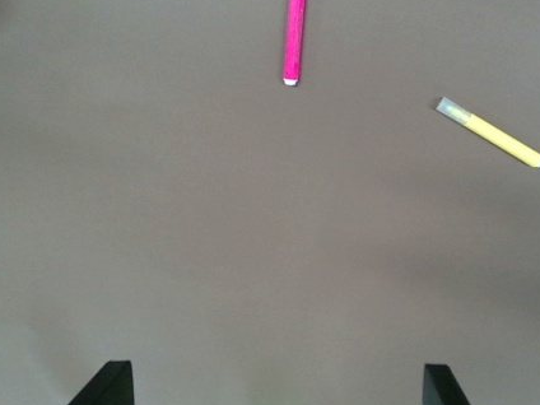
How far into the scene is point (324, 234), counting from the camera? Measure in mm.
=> approximately 591 millimeters
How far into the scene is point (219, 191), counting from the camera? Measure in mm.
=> approximately 595 millimeters
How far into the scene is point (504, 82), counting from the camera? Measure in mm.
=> approximately 496 millimeters
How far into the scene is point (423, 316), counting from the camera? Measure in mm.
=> approximately 605 millimeters
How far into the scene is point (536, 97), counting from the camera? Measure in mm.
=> approximately 495 millimeters
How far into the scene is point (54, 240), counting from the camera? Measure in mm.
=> approximately 658 millimeters
